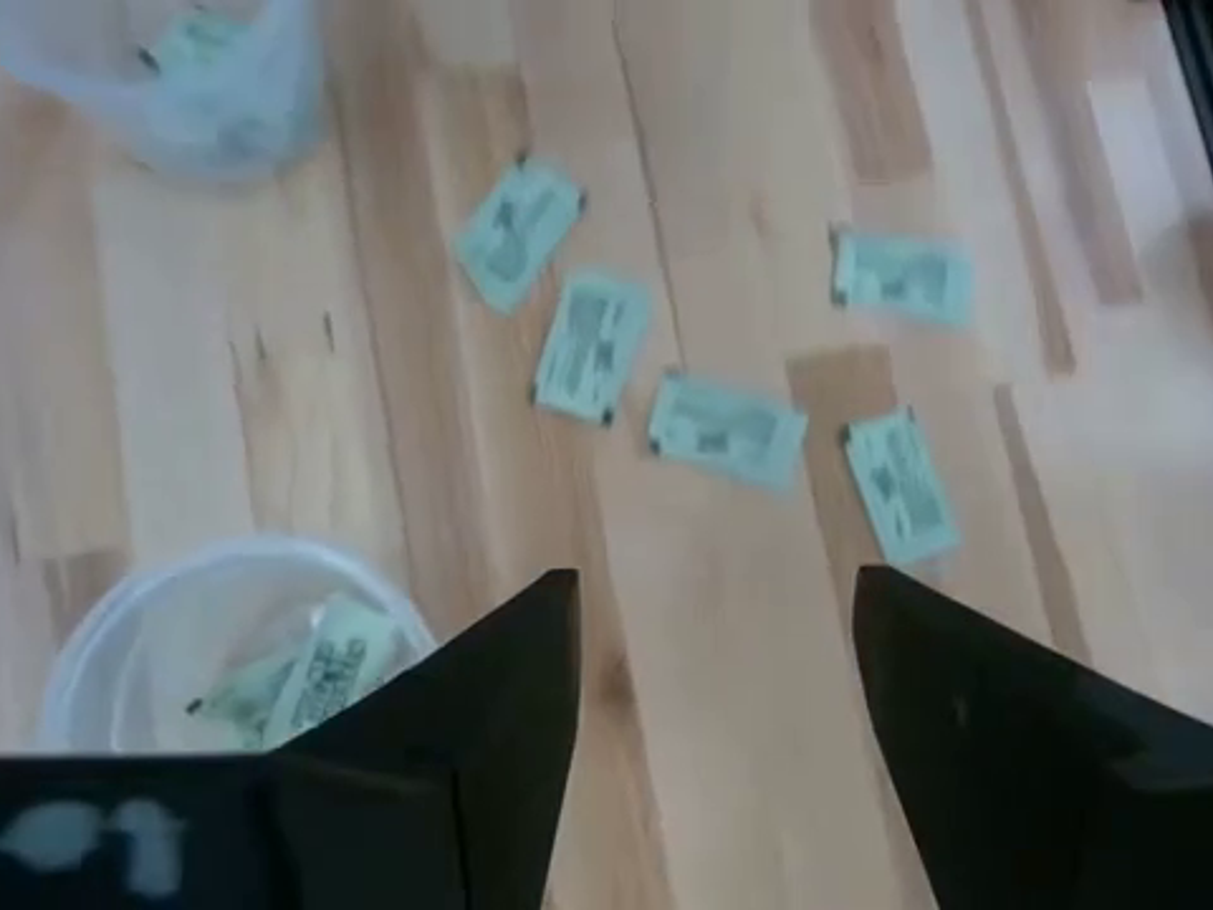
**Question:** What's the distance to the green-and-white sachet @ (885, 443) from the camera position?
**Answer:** 0.348 metres

